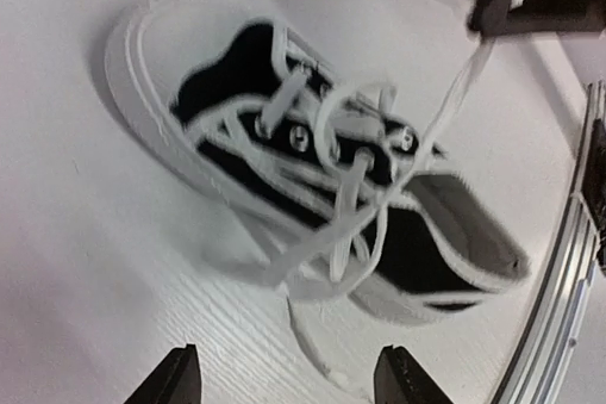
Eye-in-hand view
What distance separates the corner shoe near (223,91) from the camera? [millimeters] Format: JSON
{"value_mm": 172}
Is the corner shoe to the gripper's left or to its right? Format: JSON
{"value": "left"}
